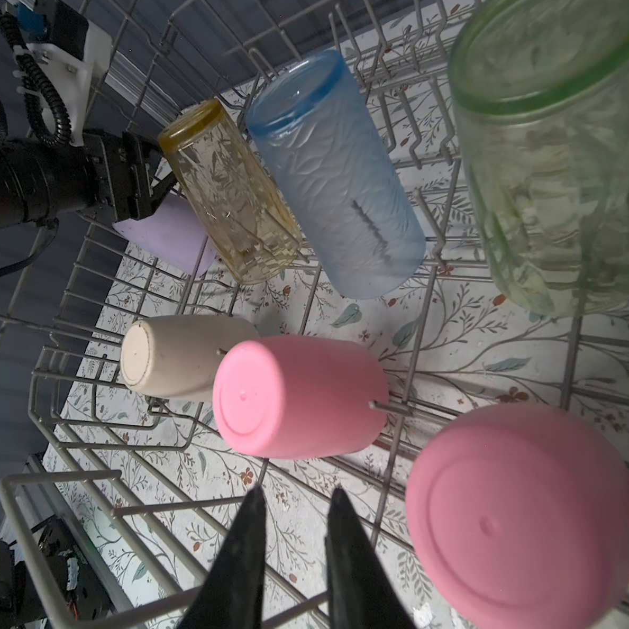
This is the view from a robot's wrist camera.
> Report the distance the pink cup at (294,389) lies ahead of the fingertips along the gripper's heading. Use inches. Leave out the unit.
3.7
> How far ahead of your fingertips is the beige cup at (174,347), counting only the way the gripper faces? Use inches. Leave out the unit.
6.9
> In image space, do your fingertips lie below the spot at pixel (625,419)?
yes
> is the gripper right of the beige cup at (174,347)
yes
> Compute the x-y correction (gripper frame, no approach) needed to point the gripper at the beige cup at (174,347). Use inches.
left: 3.9, then down: 2.6
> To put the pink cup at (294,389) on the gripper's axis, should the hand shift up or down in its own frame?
down
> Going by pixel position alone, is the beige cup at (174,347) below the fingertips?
no
